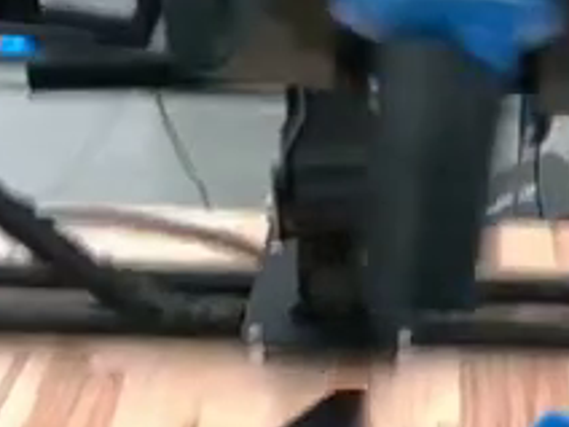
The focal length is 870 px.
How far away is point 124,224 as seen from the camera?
0.79m

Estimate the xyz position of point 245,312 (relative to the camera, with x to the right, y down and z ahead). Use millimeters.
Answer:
(-25, 73, 642)

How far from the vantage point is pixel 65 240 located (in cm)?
63.3

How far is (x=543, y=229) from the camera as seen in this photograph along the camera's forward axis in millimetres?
740

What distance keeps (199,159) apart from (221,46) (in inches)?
98.15

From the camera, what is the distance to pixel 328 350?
627 mm

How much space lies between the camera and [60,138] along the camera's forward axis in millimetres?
2726

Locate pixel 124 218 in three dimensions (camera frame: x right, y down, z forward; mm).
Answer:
(-133, 6, 790)

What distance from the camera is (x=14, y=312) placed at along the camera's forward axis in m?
0.67

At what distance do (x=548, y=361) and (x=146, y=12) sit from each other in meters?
0.50

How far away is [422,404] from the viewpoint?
58.0cm

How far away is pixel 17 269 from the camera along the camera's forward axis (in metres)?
0.71

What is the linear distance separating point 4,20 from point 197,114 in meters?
2.73

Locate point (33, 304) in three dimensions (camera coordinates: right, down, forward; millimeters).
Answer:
(-181, 69, 680)

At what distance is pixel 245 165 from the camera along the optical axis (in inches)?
101.70

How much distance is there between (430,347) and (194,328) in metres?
0.17

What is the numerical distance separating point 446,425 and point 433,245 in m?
0.49
